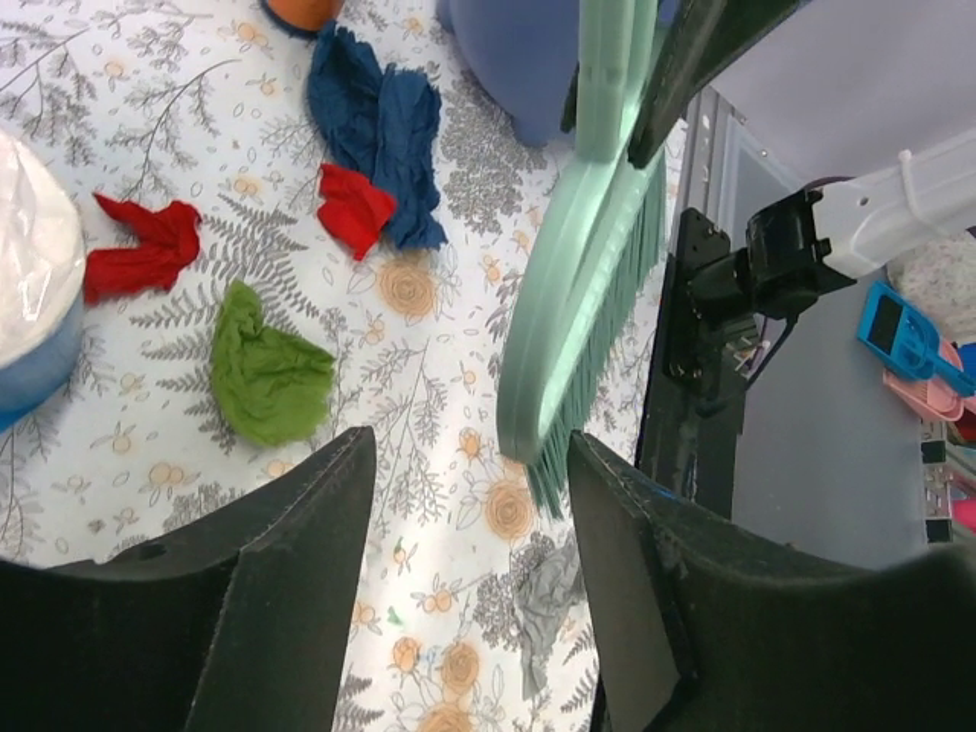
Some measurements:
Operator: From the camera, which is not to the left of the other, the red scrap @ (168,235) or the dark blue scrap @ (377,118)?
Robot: the dark blue scrap
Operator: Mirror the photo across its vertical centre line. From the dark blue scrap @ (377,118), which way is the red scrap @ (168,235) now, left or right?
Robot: right
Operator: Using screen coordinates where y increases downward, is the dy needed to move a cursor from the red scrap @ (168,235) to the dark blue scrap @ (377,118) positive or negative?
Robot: negative
